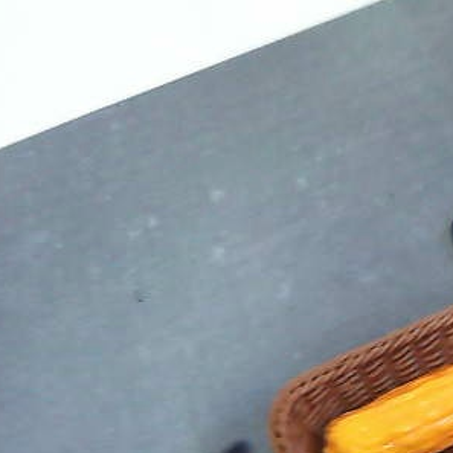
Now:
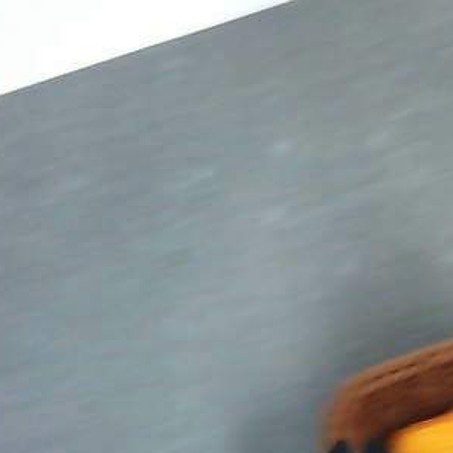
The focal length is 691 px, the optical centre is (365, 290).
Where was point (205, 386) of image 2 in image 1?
[170, 404]
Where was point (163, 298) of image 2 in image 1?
[127, 333]
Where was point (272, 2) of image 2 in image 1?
[201, 64]
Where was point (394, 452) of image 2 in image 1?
[329, 437]
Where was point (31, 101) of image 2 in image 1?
out of view
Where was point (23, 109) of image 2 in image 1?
out of view
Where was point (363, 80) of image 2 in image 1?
[287, 130]
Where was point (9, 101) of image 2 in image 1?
out of view
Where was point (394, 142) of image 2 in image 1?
[316, 183]
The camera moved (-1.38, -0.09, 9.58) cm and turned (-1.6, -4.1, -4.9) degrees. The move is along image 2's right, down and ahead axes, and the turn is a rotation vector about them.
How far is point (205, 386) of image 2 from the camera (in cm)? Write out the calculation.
Same point in image 1: (170, 404)
Lens distortion: small
With the camera's turn undone = (170, 404) rotated by (1.6, 4.1, 4.9) degrees = (215, 368)
Parallax in y = 368 - 386 = -18 px
Pixels from centre = 368 - 290 = 78 px
Depth = (focal length · move down - pixels from centre · move ahead) / parallax = (691 · (-0.09) - 78 · 9.58) / (-18) = (-62.19 - 747.24) / (-18) = -809.43 / (-18) = 45.0 cm
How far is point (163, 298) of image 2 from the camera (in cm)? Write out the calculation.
Same point in image 1: (127, 333)
Lens distortion: small
With the camera's turn undone = (127, 333) rotated by (1.6, 4.1, 4.9) degrees = (179, 295)
Parallax in x = 179 - 163 = 16 px
Pixels from centre = 179 - 365 = -186 px
Depth = (focal length · move right - pixels from centre · move ahead) / parallax = (691 · (-1.38) - (-186) · 9.58) / 16 = (-953.58 - (-1781.88)) / 16 = 828.3 / 16 = 51.8 cm
